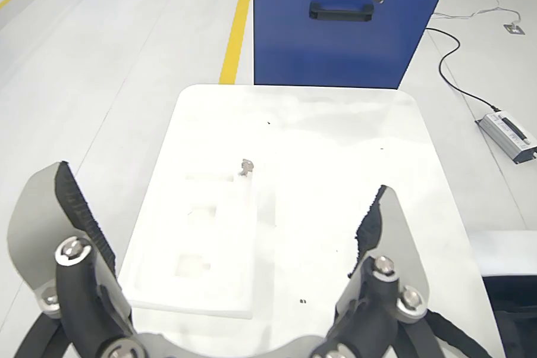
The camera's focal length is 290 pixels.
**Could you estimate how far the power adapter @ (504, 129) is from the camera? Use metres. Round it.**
1.28 metres

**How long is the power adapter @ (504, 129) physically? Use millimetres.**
283 millimetres

